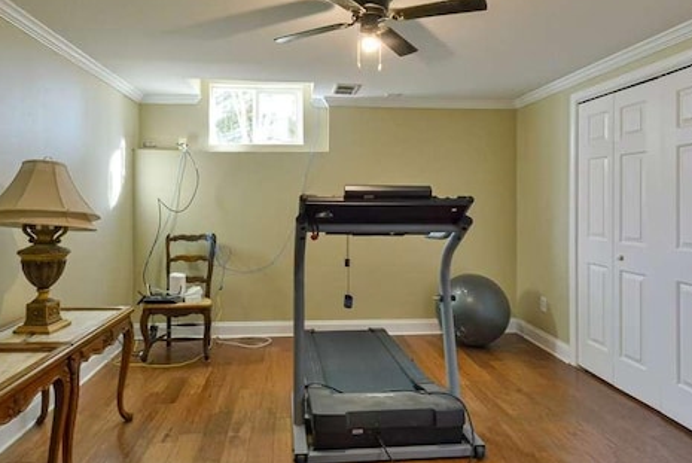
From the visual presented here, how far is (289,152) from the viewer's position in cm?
493

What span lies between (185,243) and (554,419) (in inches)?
135

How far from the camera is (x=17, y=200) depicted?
7.59 ft

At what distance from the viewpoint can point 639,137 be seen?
10.4 feet

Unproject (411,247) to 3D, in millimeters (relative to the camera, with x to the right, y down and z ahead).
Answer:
(648, 159, 5035)

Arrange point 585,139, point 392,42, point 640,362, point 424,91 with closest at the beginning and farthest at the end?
point 392,42, point 640,362, point 585,139, point 424,91

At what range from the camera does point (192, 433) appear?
287 centimetres

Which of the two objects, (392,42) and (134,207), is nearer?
(392,42)

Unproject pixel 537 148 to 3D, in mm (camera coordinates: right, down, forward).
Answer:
(1748, -758, 4588)

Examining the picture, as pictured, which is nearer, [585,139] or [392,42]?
[392,42]

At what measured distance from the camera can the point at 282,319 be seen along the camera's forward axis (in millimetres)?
4962

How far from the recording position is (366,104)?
4.93 m

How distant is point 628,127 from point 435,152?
6.52 feet

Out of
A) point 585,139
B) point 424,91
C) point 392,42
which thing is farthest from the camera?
point 424,91

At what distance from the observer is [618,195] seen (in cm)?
340

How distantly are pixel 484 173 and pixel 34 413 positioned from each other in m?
4.03

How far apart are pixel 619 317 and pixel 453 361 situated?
54.1 inches

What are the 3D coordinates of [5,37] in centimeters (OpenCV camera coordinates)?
(-172, -98, 274)

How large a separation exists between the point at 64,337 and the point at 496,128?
13.4 feet

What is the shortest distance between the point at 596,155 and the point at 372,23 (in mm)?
2147

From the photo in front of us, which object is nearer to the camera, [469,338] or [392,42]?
[392,42]

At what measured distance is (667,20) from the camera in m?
2.69

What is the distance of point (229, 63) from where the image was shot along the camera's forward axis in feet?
12.3
